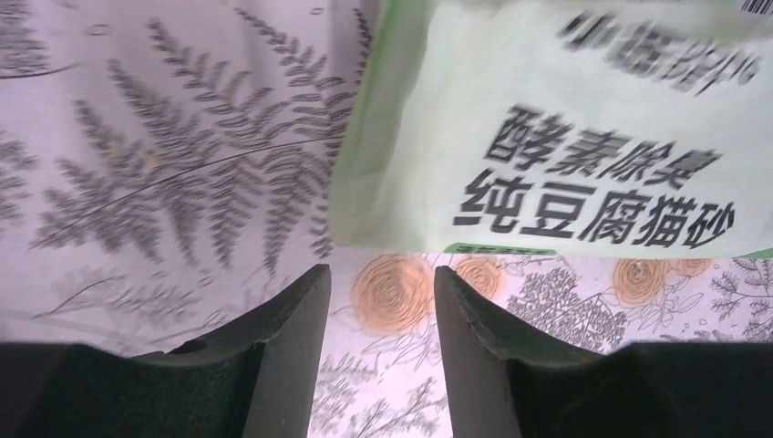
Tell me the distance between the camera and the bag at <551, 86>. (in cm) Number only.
13.8
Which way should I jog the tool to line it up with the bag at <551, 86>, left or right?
right
